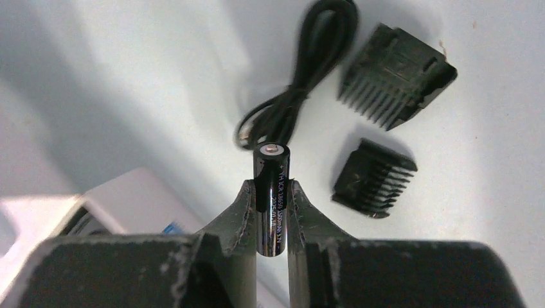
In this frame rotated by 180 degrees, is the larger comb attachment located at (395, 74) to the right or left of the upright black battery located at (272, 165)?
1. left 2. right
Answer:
1
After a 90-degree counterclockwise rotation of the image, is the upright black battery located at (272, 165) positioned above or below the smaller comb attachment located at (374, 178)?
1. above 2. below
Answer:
2
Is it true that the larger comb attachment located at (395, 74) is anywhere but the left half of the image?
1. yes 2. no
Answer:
1
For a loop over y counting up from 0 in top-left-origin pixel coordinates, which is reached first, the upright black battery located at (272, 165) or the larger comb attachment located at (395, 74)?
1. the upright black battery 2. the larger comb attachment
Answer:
2
